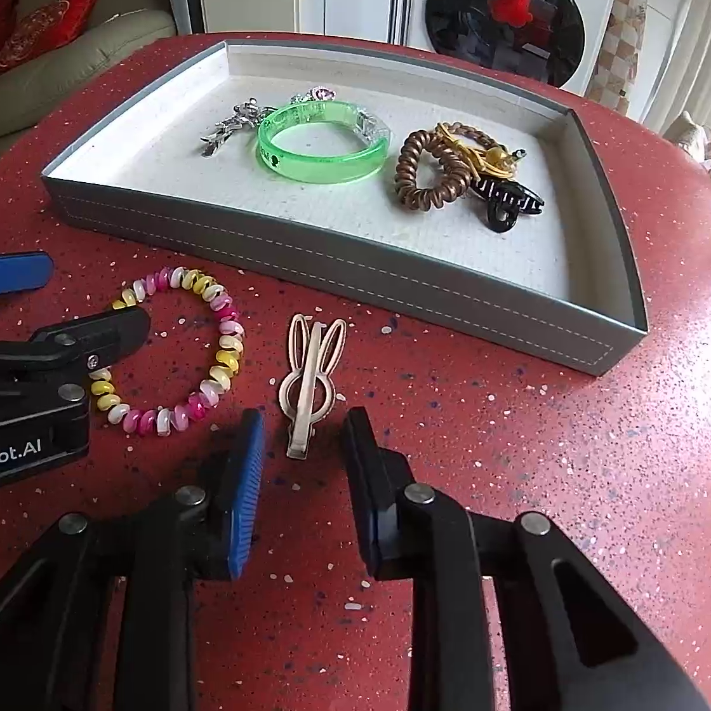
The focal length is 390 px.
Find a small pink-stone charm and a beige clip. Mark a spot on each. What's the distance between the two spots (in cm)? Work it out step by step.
Small pink-stone charm: pixel (147, 424), depth ≈ 12.5 cm
Beige clip: pixel (313, 352), depth ≈ 14.3 cm
Offset across the image ≈ 6.3 cm
Depth offset = 14.3 - 12.5 = 1.8 cm
Straight-line distance = √(offset across the image² + depth offset²) = √(6.3² + 1.8²) = 6.6 cm
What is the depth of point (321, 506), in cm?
11.6
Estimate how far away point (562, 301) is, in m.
0.111
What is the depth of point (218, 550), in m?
0.067
